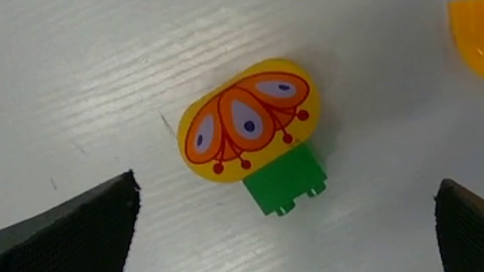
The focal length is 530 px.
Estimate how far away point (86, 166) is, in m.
0.257
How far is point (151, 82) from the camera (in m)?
0.250
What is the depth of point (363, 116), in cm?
25.3
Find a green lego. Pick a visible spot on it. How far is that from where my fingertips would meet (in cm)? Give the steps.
Where the fingertips would meet: at (283, 187), depth: about 14.9 cm
Green lego: at (293, 175), depth: about 22.6 cm
Forward = object depth - fingertip depth = 22.6 - 14.9 = 7.7 cm
Right of the fingertips: about 0.1 cm
Down from the fingertips: about 0.4 cm
Straight-line distance = sqrt(forward^2 + right^2 + down^2) = sqrt(7.7^2 + 0.1^2 + 0.4^2) = 7.7 cm
